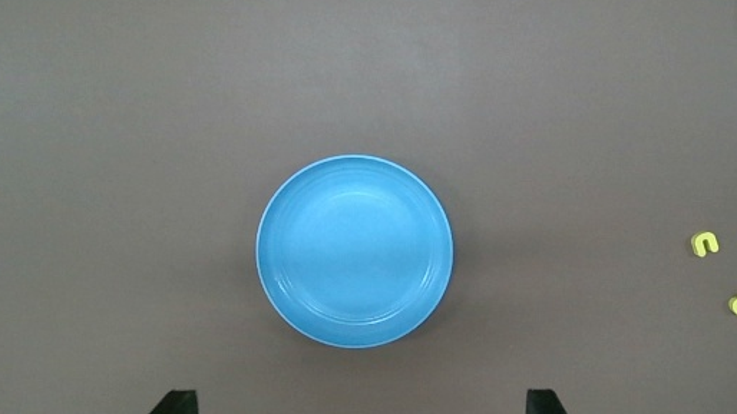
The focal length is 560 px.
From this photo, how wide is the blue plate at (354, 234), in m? 0.20 meters
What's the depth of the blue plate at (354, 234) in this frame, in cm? 58 centimeters
